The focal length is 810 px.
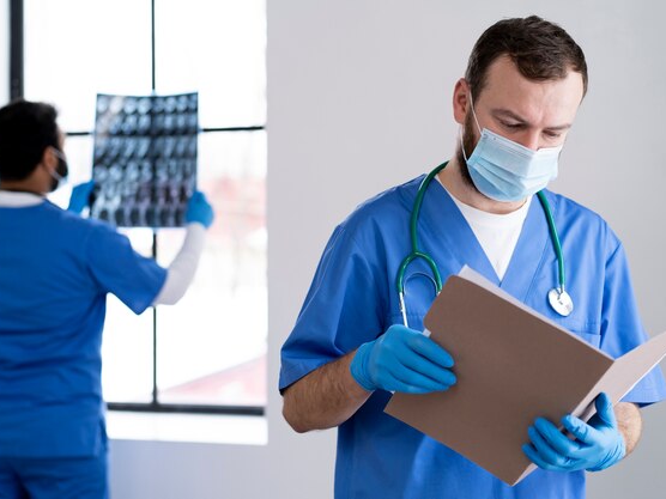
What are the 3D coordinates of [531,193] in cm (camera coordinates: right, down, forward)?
(30, -9, 124)

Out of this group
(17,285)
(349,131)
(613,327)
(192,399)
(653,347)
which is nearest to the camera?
(653,347)

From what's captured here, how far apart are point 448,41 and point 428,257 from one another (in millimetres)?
1021

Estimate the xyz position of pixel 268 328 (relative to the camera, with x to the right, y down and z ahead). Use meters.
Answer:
(-0.17, 0.21, 2.18)

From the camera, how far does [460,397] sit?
1.03m

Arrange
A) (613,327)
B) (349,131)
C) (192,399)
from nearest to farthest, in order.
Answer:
(613,327)
(349,131)
(192,399)

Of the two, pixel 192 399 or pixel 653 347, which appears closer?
pixel 653 347

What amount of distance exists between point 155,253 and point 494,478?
5.53ft

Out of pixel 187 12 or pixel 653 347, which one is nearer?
pixel 653 347

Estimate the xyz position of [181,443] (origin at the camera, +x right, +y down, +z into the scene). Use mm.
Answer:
(-425, 544, 2274)

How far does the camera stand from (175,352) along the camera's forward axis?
2.71 metres

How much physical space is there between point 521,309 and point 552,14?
1296mm

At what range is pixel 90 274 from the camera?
1.81 m

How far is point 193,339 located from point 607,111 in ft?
4.90

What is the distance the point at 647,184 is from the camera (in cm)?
193

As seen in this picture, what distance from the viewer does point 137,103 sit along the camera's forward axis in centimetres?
229

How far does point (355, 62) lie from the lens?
2.11 m

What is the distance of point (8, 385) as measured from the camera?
1788mm

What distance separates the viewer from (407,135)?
208cm

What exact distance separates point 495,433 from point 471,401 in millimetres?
56

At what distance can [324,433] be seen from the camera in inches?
84.7

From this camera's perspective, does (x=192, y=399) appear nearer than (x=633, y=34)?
No

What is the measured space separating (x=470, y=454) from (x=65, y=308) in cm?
106
